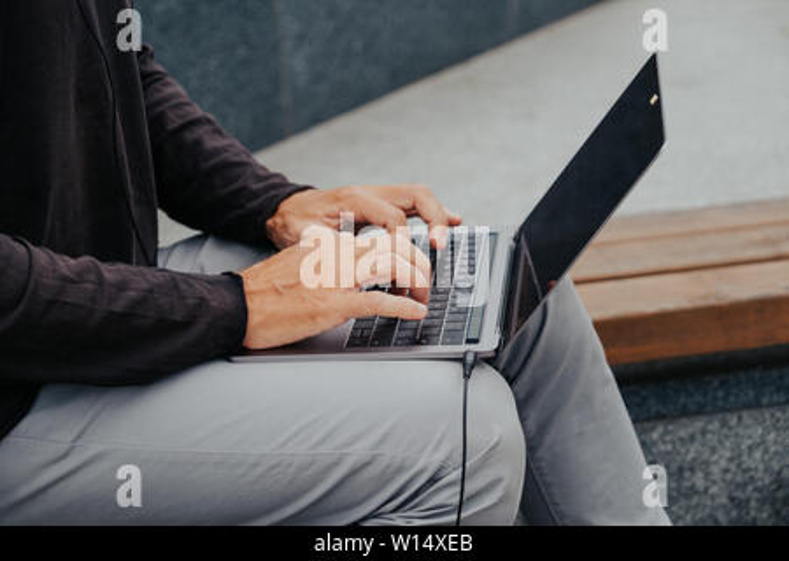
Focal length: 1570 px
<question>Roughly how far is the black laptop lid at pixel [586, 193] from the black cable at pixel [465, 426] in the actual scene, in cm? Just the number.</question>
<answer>23</answer>
